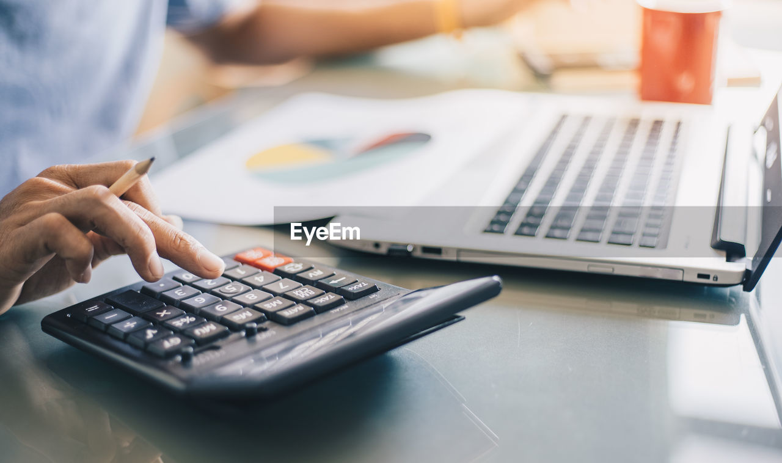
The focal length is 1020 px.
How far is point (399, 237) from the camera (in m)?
0.557
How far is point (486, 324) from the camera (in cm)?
49.5
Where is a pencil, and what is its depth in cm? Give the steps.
Pixel: (131, 177)
Edge pixels: (112, 192), (154, 157)
Apparent size = √((154 − 112)² + (192 − 157)²) = 55 px
Physical size ≈ 2.5 cm
Distance = focal length × physical size / apparent size = 1020 × 2.5 / 55 = 46.4 cm
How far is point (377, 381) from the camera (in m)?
0.451
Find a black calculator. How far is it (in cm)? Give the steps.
Pixel: (257, 323)
Edge pixels: (47, 332), (498, 292)
Apparent size = √((498 − 47)² + (332 − 292)²) = 453 px
Physical size ≈ 19.7 cm
Distance = focal length × physical size / apparent size = 1020 × 19.7 / 453 = 44.4 cm
